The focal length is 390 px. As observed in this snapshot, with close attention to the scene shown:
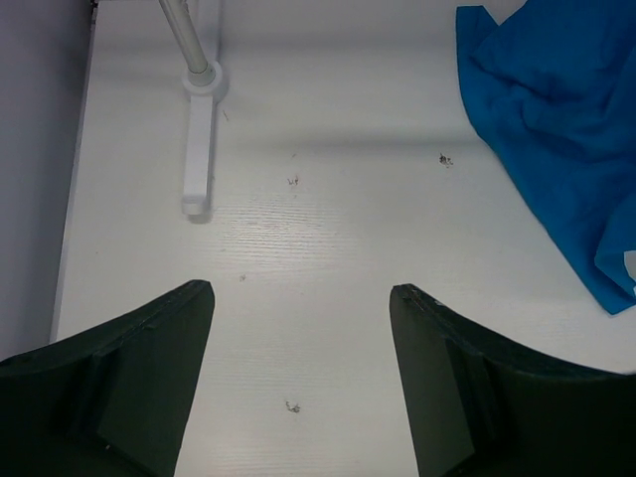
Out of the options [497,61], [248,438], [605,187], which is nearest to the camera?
[248,438]

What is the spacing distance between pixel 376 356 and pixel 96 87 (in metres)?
0.516

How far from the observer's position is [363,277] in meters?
0.470

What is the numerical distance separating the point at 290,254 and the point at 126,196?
0.743ft

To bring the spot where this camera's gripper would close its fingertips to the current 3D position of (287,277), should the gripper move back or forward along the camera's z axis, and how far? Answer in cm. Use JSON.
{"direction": "forward", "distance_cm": 32.2}

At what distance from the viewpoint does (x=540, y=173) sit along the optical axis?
491 mm

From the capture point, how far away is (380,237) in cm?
48.1

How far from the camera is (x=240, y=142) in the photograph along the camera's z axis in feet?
1.679

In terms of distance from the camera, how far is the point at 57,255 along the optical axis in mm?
500

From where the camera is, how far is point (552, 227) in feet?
1.564

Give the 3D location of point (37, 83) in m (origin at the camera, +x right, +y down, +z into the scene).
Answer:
(-0.350, -0.203, 0.485)

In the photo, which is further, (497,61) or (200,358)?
(497,61)

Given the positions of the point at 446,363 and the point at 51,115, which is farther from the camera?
the point at 51,115

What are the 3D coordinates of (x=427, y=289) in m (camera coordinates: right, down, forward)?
(0.137, 0.054, 0.466)

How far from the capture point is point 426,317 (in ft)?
0.340

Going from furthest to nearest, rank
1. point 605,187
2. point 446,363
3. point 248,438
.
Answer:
1. point 605,187
2. point 248,438
3. point 446,363

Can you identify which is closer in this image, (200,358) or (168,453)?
(168,453)

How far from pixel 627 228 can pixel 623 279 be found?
0.060 metres

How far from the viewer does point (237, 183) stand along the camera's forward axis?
0.499 m

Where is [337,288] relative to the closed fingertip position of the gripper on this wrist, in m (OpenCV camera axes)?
(0.034, 0.036, 0.318)

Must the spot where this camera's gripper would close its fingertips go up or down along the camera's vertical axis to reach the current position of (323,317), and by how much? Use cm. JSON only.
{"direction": "down", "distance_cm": 6.9}

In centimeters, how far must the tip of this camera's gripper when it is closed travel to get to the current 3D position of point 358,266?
32.9

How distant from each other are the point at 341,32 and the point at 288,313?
0.398 m

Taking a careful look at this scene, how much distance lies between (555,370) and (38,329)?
21.94 inches

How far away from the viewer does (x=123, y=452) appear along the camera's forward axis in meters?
0.082

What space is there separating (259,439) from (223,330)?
0.422 ft

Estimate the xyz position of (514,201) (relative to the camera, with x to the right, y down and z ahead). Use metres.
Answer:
(0.254, -0.055, 0.488)
